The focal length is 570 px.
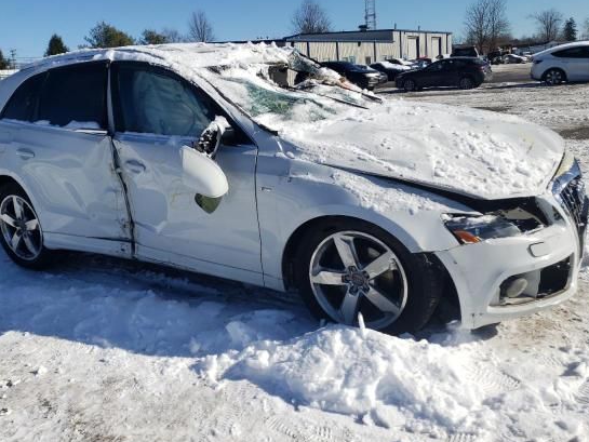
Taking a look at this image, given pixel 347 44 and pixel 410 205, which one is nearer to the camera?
pixel 410 205

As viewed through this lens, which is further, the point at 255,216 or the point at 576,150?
the point at 576,150

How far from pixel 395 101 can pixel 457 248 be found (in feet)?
7.03

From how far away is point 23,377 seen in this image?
313cm

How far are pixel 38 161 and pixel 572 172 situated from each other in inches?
146

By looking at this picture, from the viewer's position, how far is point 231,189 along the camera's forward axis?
3.37 metres

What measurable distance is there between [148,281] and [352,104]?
2030 mm

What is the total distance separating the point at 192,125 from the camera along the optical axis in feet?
11.8

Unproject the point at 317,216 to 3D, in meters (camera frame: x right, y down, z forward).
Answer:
(0.12, -0.02, 3.10)

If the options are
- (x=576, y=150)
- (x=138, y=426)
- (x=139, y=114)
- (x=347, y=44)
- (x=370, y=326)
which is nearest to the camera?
(x=138, y=426)

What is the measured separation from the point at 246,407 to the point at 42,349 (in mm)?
1470

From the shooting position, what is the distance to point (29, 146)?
14.2 feet

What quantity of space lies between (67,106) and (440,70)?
22254mm

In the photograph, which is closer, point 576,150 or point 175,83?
point 175,83

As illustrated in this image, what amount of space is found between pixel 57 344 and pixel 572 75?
68.5 ft

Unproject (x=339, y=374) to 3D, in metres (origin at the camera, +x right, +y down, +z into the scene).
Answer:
(0.22, 0.75, 2.81)

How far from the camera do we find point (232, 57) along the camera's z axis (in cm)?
411

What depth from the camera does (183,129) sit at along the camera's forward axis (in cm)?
362

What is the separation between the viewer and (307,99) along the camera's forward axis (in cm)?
393

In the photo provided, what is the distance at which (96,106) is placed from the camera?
4035mm

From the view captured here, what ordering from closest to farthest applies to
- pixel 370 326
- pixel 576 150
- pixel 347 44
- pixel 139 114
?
pixel 370 326
pixel 139 114
pixel 576 150
pixel 347 44

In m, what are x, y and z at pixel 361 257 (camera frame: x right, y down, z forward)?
(0.37, 0.20, 3.17)

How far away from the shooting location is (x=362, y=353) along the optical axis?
2893 mm
